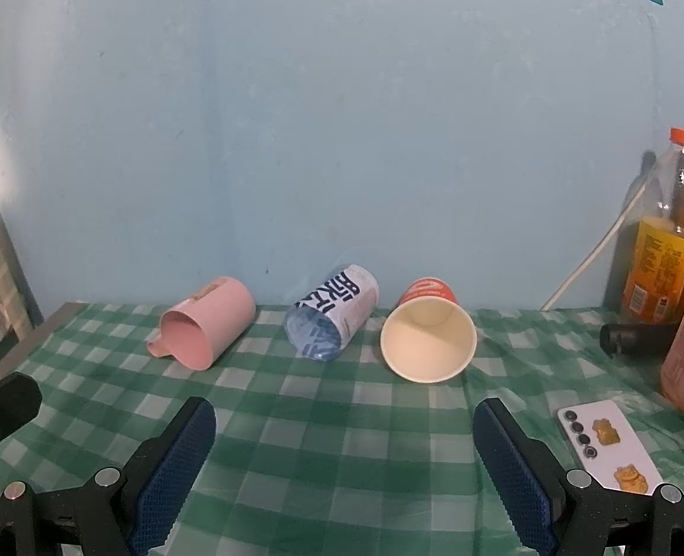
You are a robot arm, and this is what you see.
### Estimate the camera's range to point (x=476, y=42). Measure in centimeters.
Roughly 31.8 centimeters

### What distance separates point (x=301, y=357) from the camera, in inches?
Roughly 14.9 inches

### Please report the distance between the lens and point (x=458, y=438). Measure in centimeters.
Roughly 26.4 centimeters

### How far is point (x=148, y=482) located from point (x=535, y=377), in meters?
Roughly 0.351 meters

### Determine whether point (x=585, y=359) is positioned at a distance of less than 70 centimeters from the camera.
Yes

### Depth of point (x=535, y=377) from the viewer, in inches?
Roughly 12.5 inches

